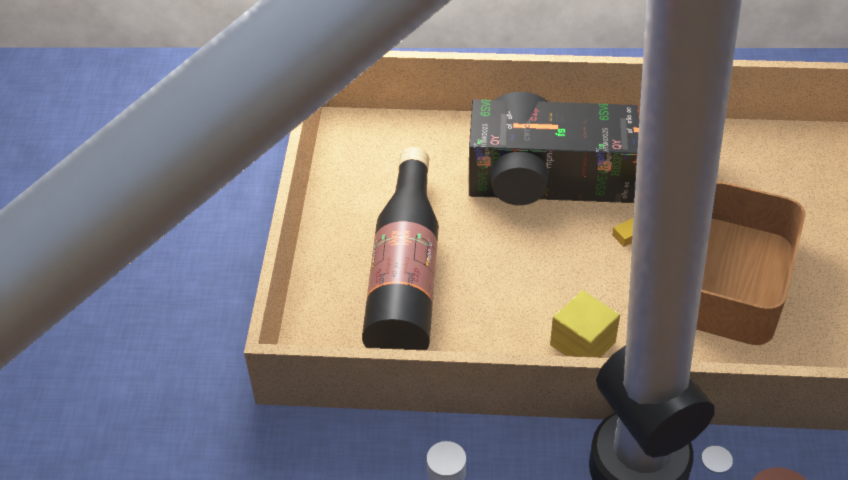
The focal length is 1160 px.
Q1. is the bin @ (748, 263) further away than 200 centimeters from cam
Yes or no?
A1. no

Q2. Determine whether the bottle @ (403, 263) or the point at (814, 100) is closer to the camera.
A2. the bottle @ (403, 263)

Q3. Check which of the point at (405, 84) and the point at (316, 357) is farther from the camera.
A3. the point at (405, 84)

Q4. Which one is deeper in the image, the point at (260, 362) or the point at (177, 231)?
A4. the point at (177, 231)

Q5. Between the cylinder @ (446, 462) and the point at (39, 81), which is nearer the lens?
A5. the cylinder @ (446, 462)

